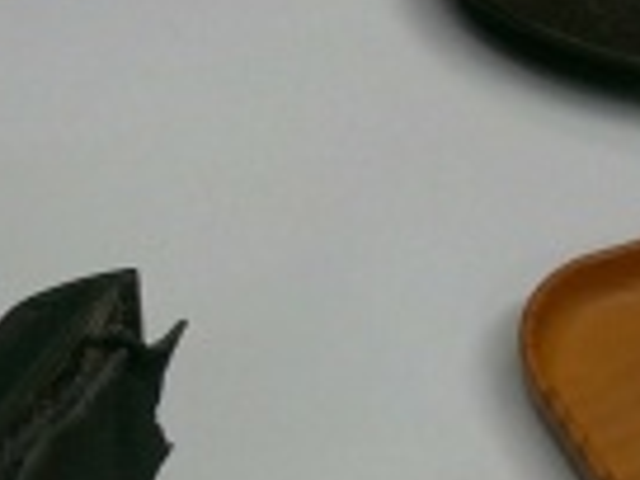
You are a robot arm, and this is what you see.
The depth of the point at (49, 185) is 0.32 metres.
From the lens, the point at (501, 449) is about 0.24 metres away.
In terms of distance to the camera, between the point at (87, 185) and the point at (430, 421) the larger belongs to the point at (87, 185).
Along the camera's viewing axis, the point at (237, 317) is 0.27 metres out.
